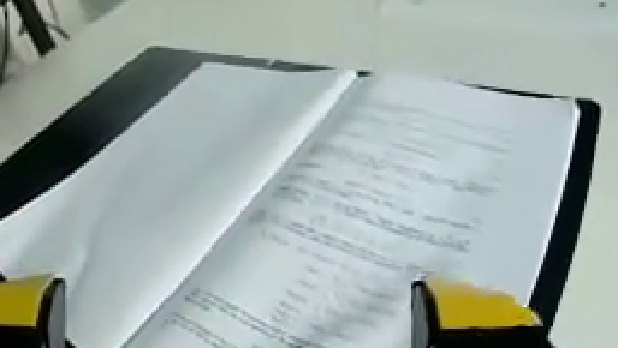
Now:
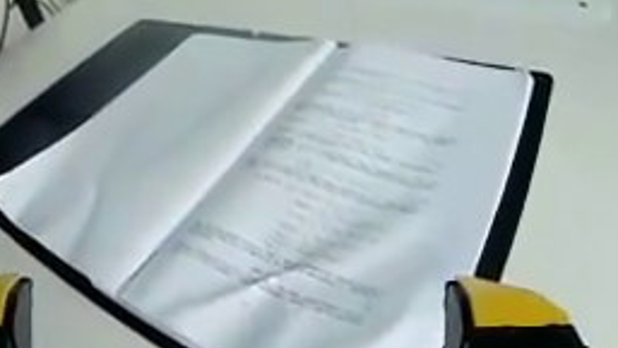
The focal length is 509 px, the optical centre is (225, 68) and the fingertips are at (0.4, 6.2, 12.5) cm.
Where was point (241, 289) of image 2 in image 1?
out of view
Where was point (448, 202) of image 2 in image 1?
[483, 263]
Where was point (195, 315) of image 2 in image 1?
out of view
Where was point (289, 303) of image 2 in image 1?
out of view
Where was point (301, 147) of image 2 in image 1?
[315, 199]
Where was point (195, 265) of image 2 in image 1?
[191, 339]
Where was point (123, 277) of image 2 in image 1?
out of view
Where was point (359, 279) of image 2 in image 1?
out of view
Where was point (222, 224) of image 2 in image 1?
[222, 292]
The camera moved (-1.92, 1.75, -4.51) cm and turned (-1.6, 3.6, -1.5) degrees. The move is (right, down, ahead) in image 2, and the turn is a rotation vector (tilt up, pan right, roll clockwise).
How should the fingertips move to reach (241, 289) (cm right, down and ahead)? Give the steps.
Same point in image 1: out of view, so can't triangulate
Depth by eye ~ 26.7 cm
Right of the camera ~ 0.9 cm
Down from the camera ~ 12.5 cm
From the fingertips = (right, down, depth) - fingertips = (0.9, 12.5, 26.7) - (0.4, 6.2, 12.5) = (0.5, 6.3, 14.2) cm
Is that point where the fingertips would close? no
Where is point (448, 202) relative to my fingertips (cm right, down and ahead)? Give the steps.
Same point in image 1: (483, 263)
Lens distortion: too large to triangulate
Depth by eye ~ 28.0 cm
Right of the camera ~ 13.5 cm
Down from the camera ~ 8.2 cm
From the fingertips = (right, down, depth) - fingertips = (13.5, 8.2, 28.0) - (0.4, 6.2, 12.5) = (13.1, 2.0, 15.5) cm
Is that point where the fingertips would close? no
